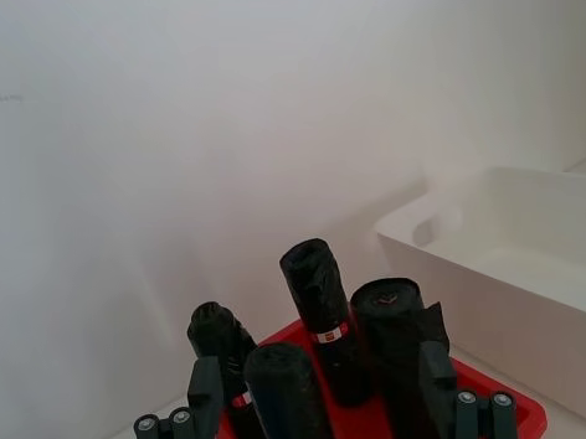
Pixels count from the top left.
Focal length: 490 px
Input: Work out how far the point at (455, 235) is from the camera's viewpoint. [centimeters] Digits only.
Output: 59.0
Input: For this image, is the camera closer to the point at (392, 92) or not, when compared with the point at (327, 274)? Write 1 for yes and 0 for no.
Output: 0
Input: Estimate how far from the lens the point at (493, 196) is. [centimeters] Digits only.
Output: 59.3
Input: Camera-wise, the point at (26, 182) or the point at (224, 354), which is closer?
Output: point at (224, 354)
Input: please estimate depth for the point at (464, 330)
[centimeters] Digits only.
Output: 45.7
